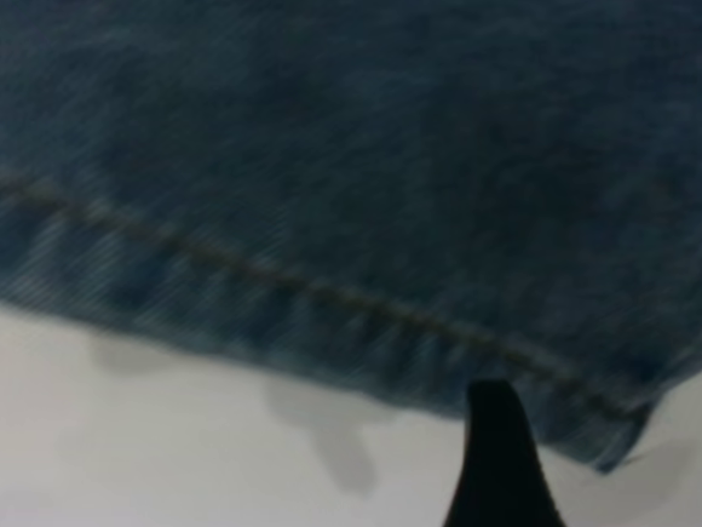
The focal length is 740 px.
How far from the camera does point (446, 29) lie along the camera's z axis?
3.97 inches

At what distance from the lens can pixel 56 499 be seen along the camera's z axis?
148mm

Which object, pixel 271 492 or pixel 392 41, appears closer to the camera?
pixel 392 41

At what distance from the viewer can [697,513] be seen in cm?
15.0

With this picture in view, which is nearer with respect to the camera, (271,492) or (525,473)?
(525,473)

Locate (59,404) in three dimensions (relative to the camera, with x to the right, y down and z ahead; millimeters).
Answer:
(-51, 25, 134)

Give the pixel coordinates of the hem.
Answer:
(278, 299)

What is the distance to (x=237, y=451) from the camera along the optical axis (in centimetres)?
14.0

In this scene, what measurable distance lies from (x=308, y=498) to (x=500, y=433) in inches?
2.23

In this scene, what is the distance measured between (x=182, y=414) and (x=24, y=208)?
0.047m

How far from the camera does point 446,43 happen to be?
0.102m

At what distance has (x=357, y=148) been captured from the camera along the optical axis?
107mm

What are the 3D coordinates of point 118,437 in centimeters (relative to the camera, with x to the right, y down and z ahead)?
(-4.3, 3.2, 13.8)

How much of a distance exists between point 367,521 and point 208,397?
0.045m

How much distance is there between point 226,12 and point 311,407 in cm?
7.0

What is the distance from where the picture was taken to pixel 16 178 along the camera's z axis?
0.107 metres

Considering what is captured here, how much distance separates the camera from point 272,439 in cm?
13.9
